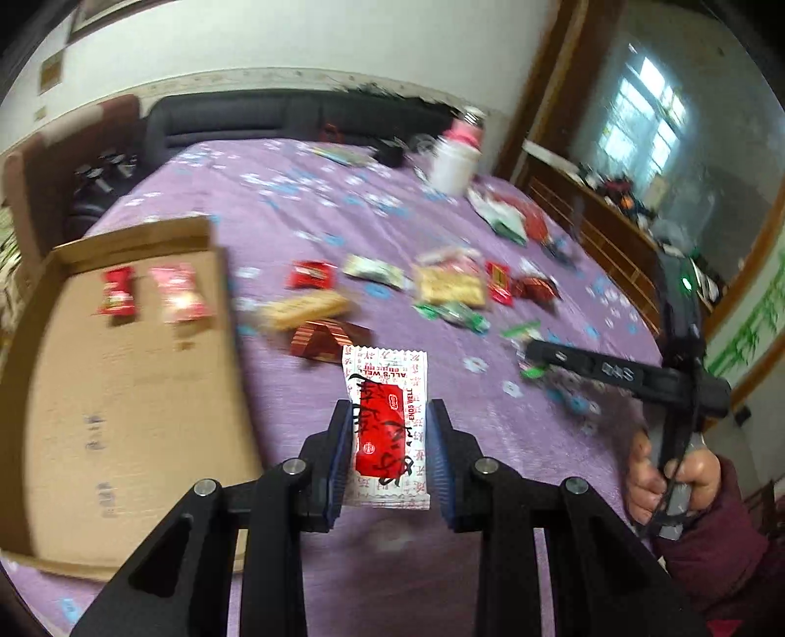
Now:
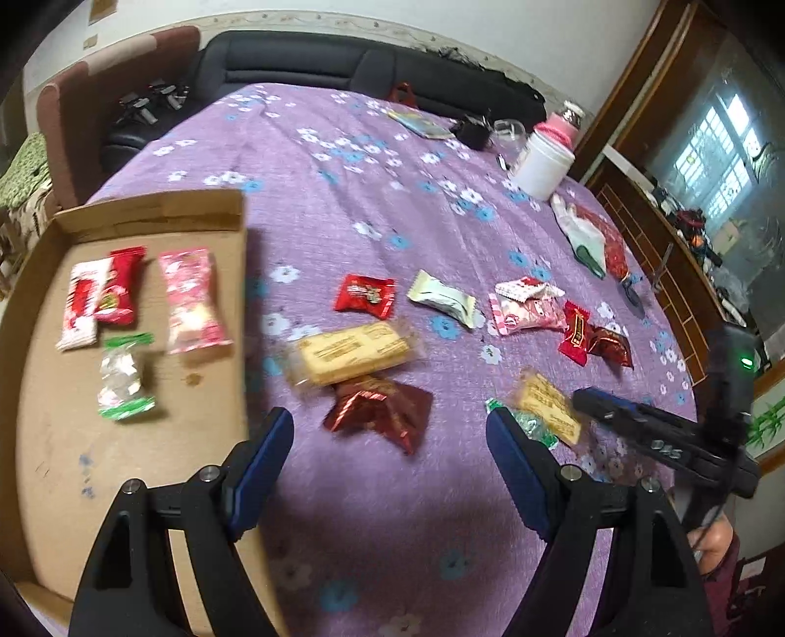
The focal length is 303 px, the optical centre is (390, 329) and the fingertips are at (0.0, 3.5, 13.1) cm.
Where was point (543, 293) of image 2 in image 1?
[458, 255]
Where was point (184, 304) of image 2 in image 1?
[175, 292]
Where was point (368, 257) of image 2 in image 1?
[310, 252]
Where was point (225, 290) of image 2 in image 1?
[204, 284]
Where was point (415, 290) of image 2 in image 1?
[350, 268]
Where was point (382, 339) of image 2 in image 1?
[327, 297]
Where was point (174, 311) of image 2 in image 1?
[168, 298]
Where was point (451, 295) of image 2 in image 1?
[379, 266]
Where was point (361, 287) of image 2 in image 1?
[306, 270]
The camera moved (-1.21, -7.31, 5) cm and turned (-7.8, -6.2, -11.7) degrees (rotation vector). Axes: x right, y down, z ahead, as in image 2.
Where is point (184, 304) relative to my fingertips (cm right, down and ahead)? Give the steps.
In image 1: (175, 292)
Lens distortion: too large to triangulate
Estimated depth: about 15.7 cm
Right of the camera: about -12.9 cm
Down from the camera: about -1.6 cm
Offset = (right, down, depth) - fingertips = (-12.9, -1.6, 15.7) - (0.0, 3.5, 13.1) = (-12.9, -5.1, 2.6) cm
Would closing now pinch that exact spot? no
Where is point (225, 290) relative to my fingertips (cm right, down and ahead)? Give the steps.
In image 1: (204, 284)
Lens distortion: too large to triangulate
Estimated depth: about 19.0 cm
Right of the camera: about -11.7 cm
Down from the camera: about -2.8 cm
Offset = (right, down, depth) - fingertips = (-11.7, -2.8, 19.0) - (0.0, 3.5, 13.1) = (-11.7, -6.3, 5.9) cm
Would closing now pinch that exact spot? no
